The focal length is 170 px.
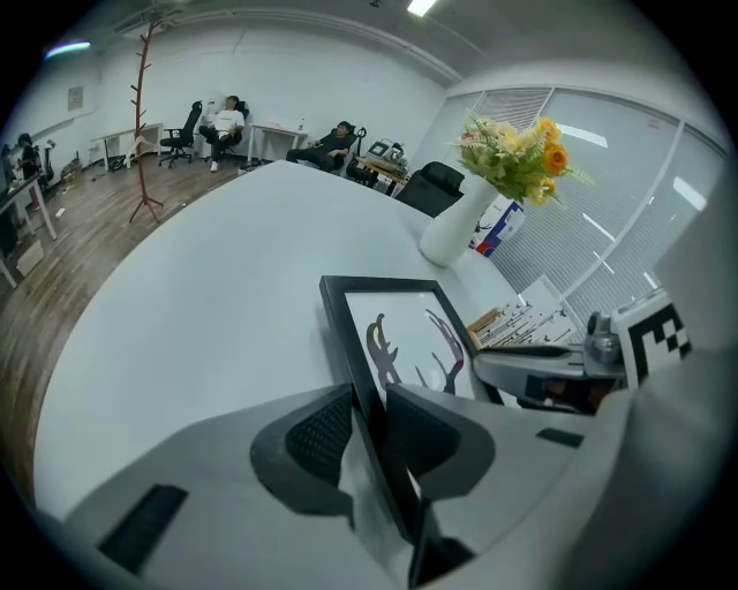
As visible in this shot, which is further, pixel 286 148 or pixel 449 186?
pixel 286 148

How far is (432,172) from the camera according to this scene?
1070 millimetres

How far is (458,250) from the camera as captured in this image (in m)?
0.348

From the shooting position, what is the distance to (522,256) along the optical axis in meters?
0.946

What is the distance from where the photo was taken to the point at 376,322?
5.69 inches

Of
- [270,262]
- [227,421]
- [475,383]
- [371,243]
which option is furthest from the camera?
[371,243]

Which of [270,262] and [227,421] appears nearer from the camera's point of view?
[227,421]

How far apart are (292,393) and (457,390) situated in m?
0.141

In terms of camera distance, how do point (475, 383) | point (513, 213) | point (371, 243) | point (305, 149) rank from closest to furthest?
1. point (475, 383)
2. point (371, 243)
3. point (513, 213)
4. point (305, 149)

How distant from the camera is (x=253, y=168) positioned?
216.8cm

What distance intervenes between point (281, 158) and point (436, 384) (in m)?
4.026

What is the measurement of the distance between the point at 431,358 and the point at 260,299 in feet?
0.566

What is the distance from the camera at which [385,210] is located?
1.674ft

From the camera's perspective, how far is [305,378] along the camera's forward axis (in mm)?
127

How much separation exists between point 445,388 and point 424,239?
0.322 meters

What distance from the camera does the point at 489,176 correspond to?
0.233m

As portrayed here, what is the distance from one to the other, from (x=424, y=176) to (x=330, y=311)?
57.14 inches

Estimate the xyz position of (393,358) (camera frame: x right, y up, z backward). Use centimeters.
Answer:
(2.1, -5.0, -13.4)

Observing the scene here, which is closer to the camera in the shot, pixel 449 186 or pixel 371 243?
pixel 371 243

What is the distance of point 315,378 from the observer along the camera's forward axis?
0.131 m

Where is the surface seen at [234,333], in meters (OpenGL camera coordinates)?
(-0.113, -0.030, -0.124)

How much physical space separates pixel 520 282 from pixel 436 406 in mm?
1325

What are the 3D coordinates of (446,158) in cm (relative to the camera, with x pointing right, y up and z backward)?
(104.0, 184.4, -181.2)
